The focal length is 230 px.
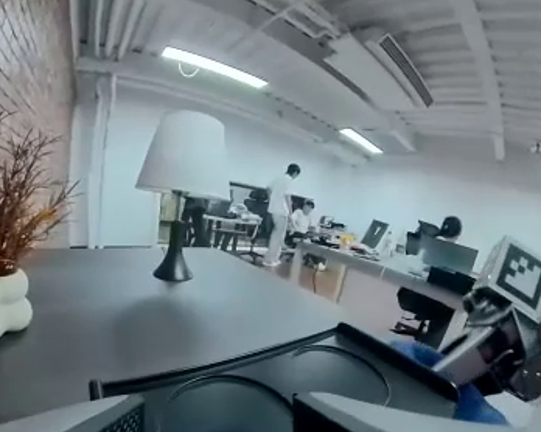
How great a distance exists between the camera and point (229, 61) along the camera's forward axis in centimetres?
281.1

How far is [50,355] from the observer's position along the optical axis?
6.21 inches

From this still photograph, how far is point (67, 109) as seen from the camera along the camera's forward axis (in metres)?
2.054

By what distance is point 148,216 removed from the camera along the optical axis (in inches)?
126.75

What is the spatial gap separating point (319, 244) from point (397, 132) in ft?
11.152

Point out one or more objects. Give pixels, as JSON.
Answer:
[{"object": "tray", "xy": [364, 369]}]

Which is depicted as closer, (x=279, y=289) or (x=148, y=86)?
(x=279, y=289)

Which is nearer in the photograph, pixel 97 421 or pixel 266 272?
pixel 97 421

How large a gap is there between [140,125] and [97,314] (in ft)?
11.549

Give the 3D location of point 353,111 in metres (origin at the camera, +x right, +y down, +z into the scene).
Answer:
(1.306, -1.636, 3.695)

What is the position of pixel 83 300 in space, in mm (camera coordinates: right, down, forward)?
(-316, 133, 298)

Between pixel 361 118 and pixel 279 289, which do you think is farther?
pixel 361 118

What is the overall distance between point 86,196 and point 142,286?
310.2 centimetres

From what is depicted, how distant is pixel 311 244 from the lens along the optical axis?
1659 millimetres

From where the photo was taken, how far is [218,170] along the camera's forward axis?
1.625 feet

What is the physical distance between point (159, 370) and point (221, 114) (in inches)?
159.87

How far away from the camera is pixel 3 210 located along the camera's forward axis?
0.503 ft

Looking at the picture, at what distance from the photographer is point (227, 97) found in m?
3.374
